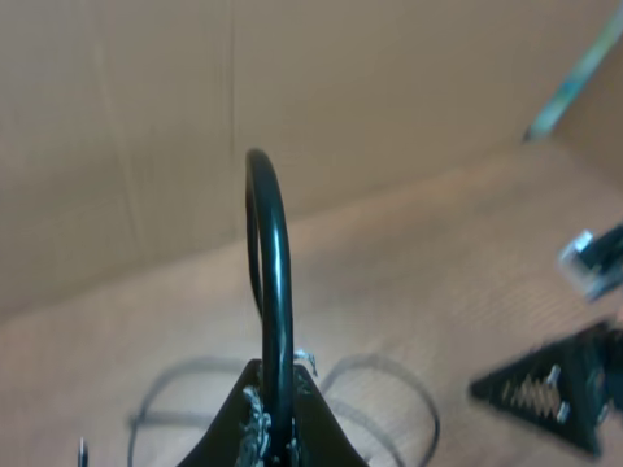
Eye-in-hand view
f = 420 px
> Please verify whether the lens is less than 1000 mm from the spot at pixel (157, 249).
yes
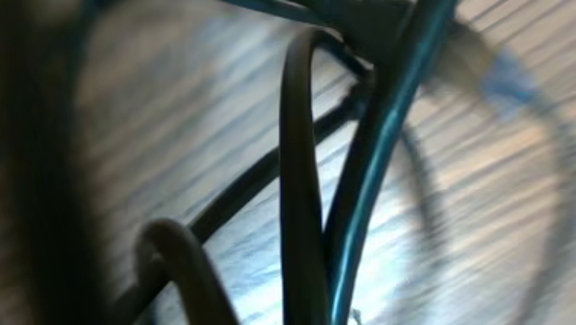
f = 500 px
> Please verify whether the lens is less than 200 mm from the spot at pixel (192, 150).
yes
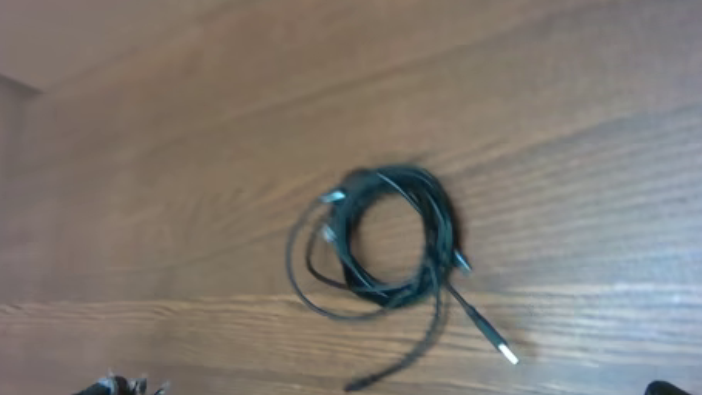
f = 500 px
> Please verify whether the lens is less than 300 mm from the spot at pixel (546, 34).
no
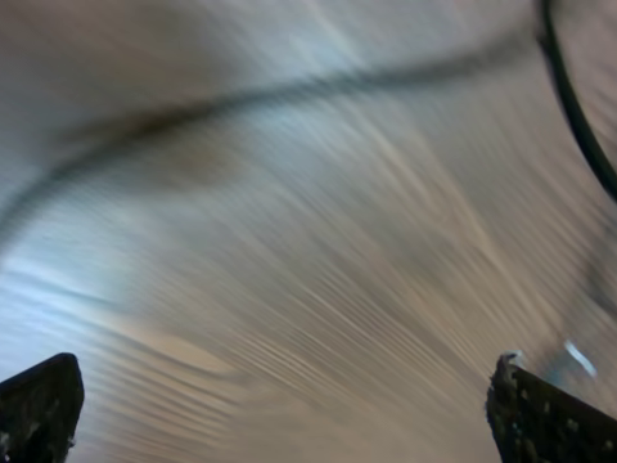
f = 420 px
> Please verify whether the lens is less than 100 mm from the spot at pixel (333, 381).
no
